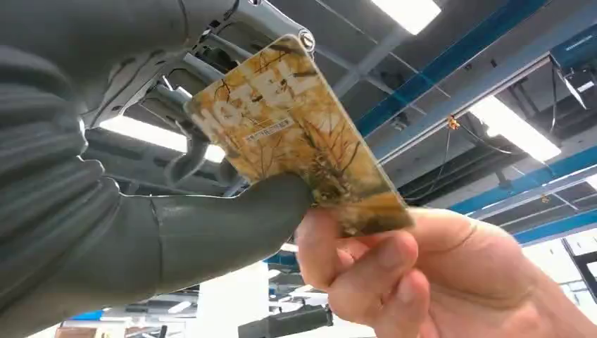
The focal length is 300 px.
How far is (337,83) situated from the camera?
232.4 cm
